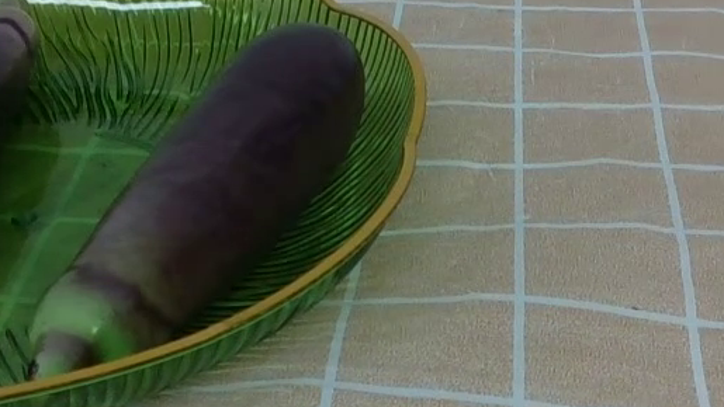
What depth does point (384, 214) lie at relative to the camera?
339mm

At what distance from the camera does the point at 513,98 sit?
1.531ft

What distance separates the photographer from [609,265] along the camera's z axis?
380 millimetres

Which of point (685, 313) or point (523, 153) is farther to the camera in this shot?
point (523, 153)

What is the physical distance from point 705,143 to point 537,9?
118mm

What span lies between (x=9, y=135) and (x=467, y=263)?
0.158 m

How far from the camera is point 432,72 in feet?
1.586

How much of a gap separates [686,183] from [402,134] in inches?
4.22

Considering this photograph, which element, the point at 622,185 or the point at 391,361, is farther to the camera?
the point at 622,185

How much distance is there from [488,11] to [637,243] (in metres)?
0.168

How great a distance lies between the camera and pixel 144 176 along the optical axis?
357mm

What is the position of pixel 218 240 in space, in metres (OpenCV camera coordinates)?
(-0.039, 0.010, 0.345)

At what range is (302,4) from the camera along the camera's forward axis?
44.3 cm

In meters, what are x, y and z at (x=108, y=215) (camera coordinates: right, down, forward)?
(-0.068, 0.003, 0.346)

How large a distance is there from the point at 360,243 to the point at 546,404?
0.064m

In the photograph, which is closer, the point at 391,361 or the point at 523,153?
the point at 391,361

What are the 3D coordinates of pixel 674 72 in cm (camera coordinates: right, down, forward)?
(11.9, -5.0, 48.3)

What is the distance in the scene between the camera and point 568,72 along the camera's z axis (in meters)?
0.483

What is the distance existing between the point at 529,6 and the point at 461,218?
0.161m

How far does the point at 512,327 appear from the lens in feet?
1.169

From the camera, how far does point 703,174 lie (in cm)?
42.3
